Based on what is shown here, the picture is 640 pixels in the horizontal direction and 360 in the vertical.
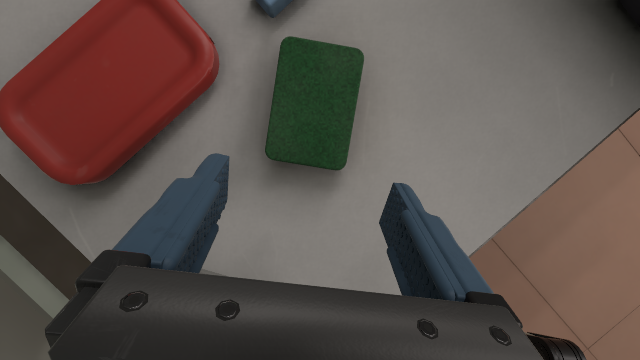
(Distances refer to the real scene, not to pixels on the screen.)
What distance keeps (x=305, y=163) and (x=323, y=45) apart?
0.090 m

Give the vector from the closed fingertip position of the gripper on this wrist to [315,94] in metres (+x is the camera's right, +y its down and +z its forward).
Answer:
(0.002, -0.072, 0.060)

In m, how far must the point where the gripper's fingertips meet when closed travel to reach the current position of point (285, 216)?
0.106

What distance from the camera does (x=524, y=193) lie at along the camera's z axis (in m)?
0.256

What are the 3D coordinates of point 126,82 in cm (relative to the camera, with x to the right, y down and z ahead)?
(-15.5, -7.8, 22.4)

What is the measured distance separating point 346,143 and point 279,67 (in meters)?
0.077

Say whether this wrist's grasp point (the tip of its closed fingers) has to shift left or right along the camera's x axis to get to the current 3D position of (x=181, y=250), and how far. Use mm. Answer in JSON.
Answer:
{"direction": "left", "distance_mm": 36}

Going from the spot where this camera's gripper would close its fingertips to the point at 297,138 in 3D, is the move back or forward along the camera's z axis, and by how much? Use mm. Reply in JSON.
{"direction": "forward", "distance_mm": 62}

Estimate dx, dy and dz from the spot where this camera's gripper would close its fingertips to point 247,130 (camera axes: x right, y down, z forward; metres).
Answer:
(-0.058, -0.050, 0.092)

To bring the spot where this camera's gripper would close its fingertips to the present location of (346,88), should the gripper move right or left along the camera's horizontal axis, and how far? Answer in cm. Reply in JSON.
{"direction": "right", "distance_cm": 2.6}

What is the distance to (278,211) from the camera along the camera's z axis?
0.252 metres

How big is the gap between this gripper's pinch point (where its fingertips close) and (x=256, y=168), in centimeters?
10.9

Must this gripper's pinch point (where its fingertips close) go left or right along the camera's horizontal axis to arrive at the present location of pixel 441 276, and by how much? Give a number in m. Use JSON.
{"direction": "right", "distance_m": 0.046}

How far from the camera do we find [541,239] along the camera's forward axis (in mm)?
1041

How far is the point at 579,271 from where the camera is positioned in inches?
41.54

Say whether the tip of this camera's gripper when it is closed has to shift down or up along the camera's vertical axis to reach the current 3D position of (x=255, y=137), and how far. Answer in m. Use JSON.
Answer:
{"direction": "up", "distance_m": 0.044}

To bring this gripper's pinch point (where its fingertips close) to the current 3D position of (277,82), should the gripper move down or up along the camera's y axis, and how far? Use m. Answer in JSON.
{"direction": "up", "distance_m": 0.080}

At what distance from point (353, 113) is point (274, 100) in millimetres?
61

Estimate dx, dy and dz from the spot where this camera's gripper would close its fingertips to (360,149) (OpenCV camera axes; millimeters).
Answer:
(42, -34, 96)

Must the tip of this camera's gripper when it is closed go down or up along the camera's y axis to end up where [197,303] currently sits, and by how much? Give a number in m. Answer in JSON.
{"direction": "down", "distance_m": 0.019}
